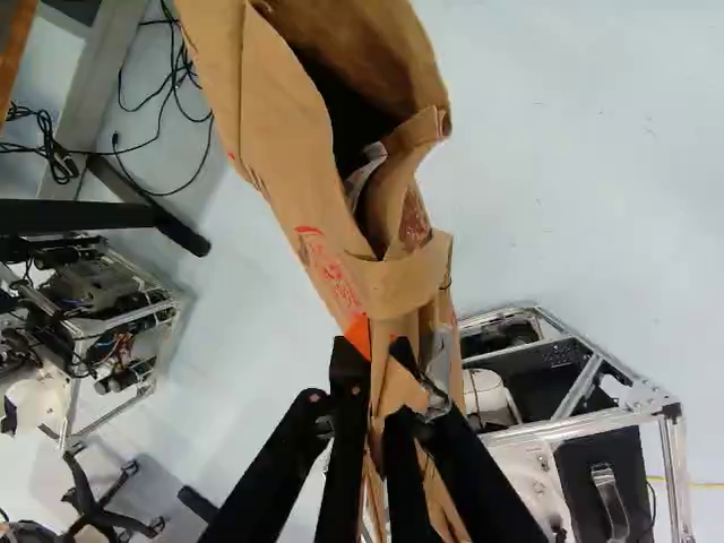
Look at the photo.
Input: The surface at [587, 32] closer than 600 mm to the lens? Yes or no?
Output: no
Input: Depth estimate for the surface at [126, 222], please. (Unit: millimetres) Leave out the unit.
Output: 855
Input: Relative to the camera, is the surface at [110, 93] nearer than the surface at [671, 161]? Yes or no?
Output: no
Input: distance camera the surface at [609, 25]
(Unit: millimetres) Leave out the unit.
Output: 693
Input: Of the surface at [525, 455] and the surface at [196, 152], is the latter farther from the camera? Yes or no?
Output: yes
Input: Can you measure the surface at [587, 32] to the surface at [671, 161] (millimetres)? Leave out the unit.
Output: 437
